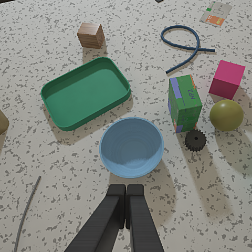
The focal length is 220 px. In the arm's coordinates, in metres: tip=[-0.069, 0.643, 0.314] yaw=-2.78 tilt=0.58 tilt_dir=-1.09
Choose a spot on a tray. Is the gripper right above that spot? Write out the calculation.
Tray: at (85, 93)
Where the gripper would land: (146, 220)
Offset right in the image ≈ -0.128 m
Offset up in the image ≈ 0.246 m
Image right, in the arm's axes = (cos(yaw), sin(yaw)) = (cos(-2.78), sin(-2.78)) = (-0.935, -0.354)
Image up, in the arm's axes = (-sin(yaw), cos(yaw)) = (0.354, -0.935)
Move = offset right · image right + offset up · image up = -0.128 · (-0.935, -0.354) + 0.246 · (0.354, -0.935) = (0.207, -0.185) m
New position = tip + move = (-0.069, 0.643) + (0.207, -0.185) = (0.138, 0.458) m
Distance to move = √(0.207² + (-0.185)²) = 0.278 m
Lined up (within 0.02 m)? 0.278 ≥ 0.02, so no
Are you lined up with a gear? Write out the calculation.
Gear: at (195, 140)
Where the gripper would land: (146, 220)
Offset right in the image ≈ 0.087 m
Offset up in the image ≈ 0.125 m
Image right, in the arm's axes = (cos(yaw), sin(yaw)) = (cos(-2.78), sin(-2.78)) = (-0.935, -0.354)
Image up, in the arm's axes = (-sin(yaw), cos(yaw)) = (0.354, -0.935)
Move = offset right · image right + offset up · image up = 0.087 · (-0.935, -0.354) + 0.125 · (0.354, -0.935) = (-0.037, -0.148) m
New position = tip + move = (-0.069, 0.643) + (-0.037, -0.148) = (-0.106, 0.495) m
Distance to move = √((-0.037)² + (-0.148)²) = 0.153 m
Lined up (within 0.02 m)? 0.153 ≥ 0.02, so no
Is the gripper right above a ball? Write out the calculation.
Ball: at (226, 115)
Where the gripper would land: (146, 220)
Offset right in the image ≈ 0.137 m
Offset up in the image ≈ 0.156 m
Image right, in the arm's axes = (cos(yaw), sin(yaw)) = (cos(-2.78), sin(-2.78)) = (-0.935, -0.354)
Image up, in the arm's axes = (-sin(yaw), cos(yaw)) = (0.354, -0.935)
Move = offset right · image right + offset up · image up = 0.137 · (-0.935, -0.354) + 0.156 · (0.354, -0.935) = (-0.073, -0.194) m
New position = tip + move = (-0.069, 0.643) + (-0.073, -0.194) = (-0.142, 0.449) m
Distance to move = √((-0.073)² + (-0.194)²) = 0.207 m
Lined up (within 0.02 m)? 0.207 ≥ 0.02, so no
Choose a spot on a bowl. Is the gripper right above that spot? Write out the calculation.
Bowl: at (131, 147)
Where the gripper would land: (146, 220)
Offset right in the image ≈ -0.027 m
Offset up in the image ≈ 0.121 m
Image right, in the arm's axes = (cos(yaw), sin(yaw)) = (cos(-2.78), sin(-2.78)) = (-0.935, -0.354)
Image up, in the arm's axes = (-sin(yaw), cos(yaw)) = (0.354, -0.935)
Move = offset right · image right + offset up · image up = -0.027 · (-0.935, -0.354) + 0.121 · (0.354, -0.935) = (0.068, -0.104) m
New position = tip + move = (-0.069, 0.643) + (0.068, -0.104) = (-0.001, 0.539) m
Distance to move = √(0.068² + (-0.104)²) = 0.124 m
Lined up (within 0.02 m)? 0.124 ≥ 0.02, so no
